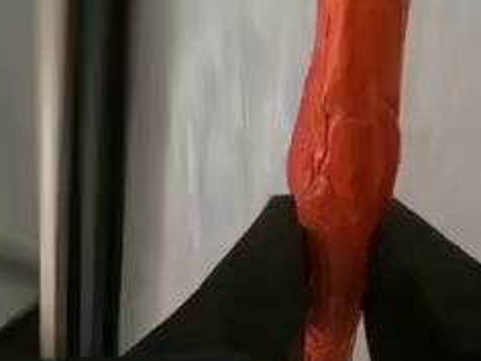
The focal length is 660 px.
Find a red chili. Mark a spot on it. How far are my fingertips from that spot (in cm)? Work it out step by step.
Where the fingertips would meet: pixel (334, 225), depth ≈ 11.0 cm
Red chili: pixel (343, 135), depth ≈ 8.5 cm
Forward = object depth - fingertip depth = 8.5 - 11.0 = -2.5 cm
Right of the fingertips ≈ -0.1 cm
Down from the fingertips ≈ -1.6 cm
Straight-line distance = √(forward² + right² + down²) = √((-2.5)² + (-0.1)² + (-1.6)²) = 3.0 cm
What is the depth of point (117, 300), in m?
0.264
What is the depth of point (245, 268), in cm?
7.8
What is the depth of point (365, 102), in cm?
8.4
